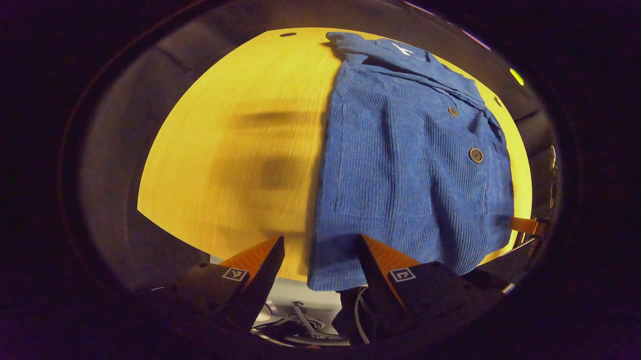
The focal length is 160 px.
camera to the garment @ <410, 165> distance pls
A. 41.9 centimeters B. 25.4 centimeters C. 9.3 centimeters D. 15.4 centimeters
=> D
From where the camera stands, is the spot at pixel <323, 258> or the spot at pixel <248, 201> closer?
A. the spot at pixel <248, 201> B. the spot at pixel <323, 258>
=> B
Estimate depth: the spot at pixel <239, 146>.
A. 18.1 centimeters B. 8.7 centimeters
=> A
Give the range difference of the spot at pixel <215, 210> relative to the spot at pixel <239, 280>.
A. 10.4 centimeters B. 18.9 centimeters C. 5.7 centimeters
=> A
